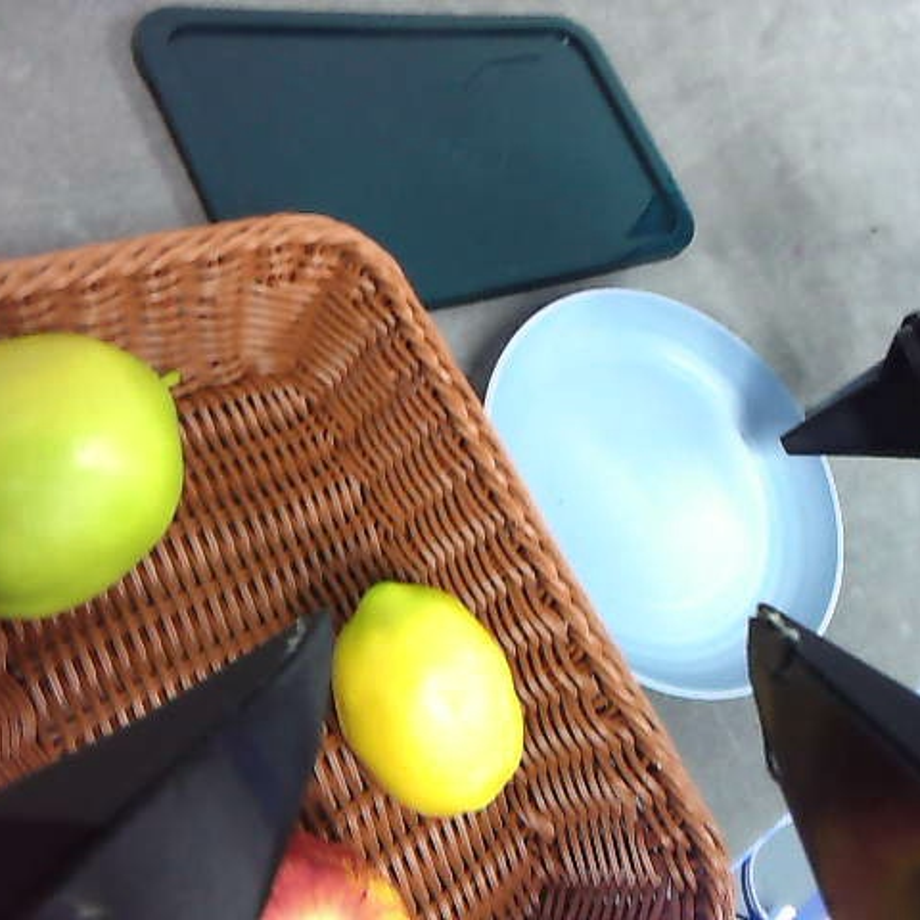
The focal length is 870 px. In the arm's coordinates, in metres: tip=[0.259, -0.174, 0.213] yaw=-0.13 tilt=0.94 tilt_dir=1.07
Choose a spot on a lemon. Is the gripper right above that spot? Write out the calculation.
Lemon: at (424, 696)
Spot straight below the gripper: (274, 802)
Gap right in the picture: about 0.028 m
Gap up in the picture: about 0.024 m
Picture right, in the arm's axes = (cos(yaw), sin(yaw)) = (cos(-0.13), sin(-0.13)) = (0.992, -0.130)
Picture up, in the arm's axes = (-sin(yaw), cos(yaw)) = (0.130, 0.992)
Move = gap right * picture right + gap up * picture up = 0.028 * (0.992, -0.130) + 0.024 * (0.130, 0.992) = (0.031, 0.020) m
New position = tip + move = (0.259, -0.174) + (0.031, 0.020) = (0.290, -0.154) m
Length of the move = sqrt(0.031^2 + 0.020^2) = 0.037 m
Lined up (within 0.02 m)? 0.037 >= 0.02, so no
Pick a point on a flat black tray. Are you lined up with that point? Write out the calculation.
Flat black tray: at (416, 144)
Spot straight below the gripper: (274, 802)
Gap right in the picture: about 0.026 m
Gap up in the picture: about 0.312 m
Picture right, in the arm's axes = (cos(yaw), sin(yaw)) = (cos(-0.13), sin(-0.13)) = (0.992, -0.130)
Picture up, in the arm's axes = (-sin(yaw), cos(yaw)) = (0.130, 0.992)
Move = gap right * picture right + gap up * picture up = 0.026 * (0.992, -0.130) + 0.312 * (0.130, 0.992) = (0.066, 0.306) m
New position = tip + move = (0.259, -0.174) + (0.066, 0.306) = (0.325, 0.132) m
Length of the move = sqrt(0.066^2 + 0.306^2) = 0.313 m
Lined up (within 0.02 m)? 0.313 >= 0.02, so no
